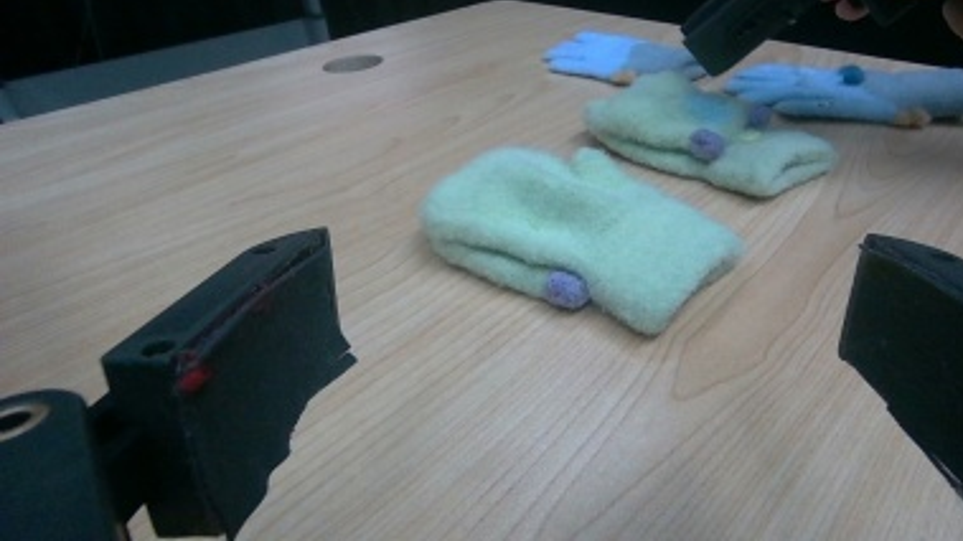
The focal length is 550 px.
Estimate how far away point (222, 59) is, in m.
1.514
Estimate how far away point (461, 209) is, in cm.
21.3
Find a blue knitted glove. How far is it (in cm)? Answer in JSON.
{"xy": [849, 92], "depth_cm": 32.4}
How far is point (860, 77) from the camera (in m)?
0.334
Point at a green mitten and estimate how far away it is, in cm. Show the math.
Location: (555, 227)
Edge pixels: (445, 178), (711, 278)
Size in pixels = √((711 - 445)² + (278 - 178)²) = 284 px
Actual size ≈ 11.0 cm
Depth = focal length · actual size / size in pixels = 550 · 11.0 / 284 = 21.3 cm
